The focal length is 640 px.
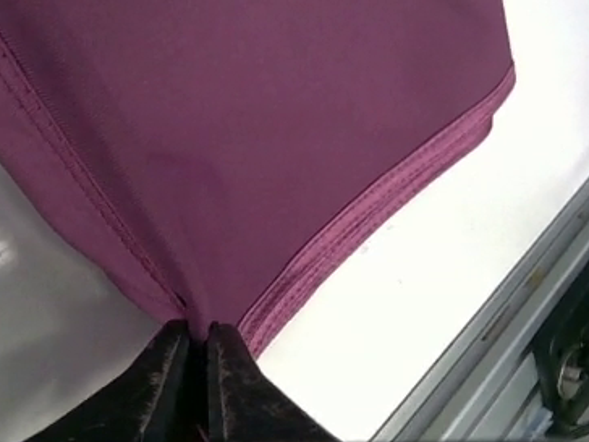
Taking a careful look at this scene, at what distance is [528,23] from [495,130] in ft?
0.180

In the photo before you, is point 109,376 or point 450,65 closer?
point 109,376

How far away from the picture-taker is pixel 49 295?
0.154 m

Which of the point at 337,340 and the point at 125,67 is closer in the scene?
the point at 125,67

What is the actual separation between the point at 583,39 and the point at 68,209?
0.309 metres

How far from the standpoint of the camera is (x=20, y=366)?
0.149 metres

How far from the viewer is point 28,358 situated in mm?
151

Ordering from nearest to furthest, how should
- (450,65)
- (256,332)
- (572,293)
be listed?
(256,332), (450,65), (572,293)

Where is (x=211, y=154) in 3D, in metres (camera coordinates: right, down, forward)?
(-0.024, -0.019, 0.181)

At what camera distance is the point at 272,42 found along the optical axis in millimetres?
194

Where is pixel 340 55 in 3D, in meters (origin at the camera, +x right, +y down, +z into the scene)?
(0.015, -0.054, 0.216)

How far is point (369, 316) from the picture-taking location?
0.250m

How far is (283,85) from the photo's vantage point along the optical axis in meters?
0.199

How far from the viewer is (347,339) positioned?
0.242 meters

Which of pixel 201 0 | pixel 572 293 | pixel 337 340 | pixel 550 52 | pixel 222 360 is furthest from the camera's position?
pixel 572 293

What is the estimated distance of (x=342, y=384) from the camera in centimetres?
24.2

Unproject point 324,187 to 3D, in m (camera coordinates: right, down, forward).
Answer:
(0.009, -0.011, 0.216)

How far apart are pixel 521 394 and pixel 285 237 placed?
0.217 meters

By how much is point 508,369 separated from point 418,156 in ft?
0.500

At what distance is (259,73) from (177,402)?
123mm

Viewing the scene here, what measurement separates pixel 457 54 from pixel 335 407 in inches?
5.77

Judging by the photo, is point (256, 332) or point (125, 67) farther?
point (256, 332)

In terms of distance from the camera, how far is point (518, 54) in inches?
12.22
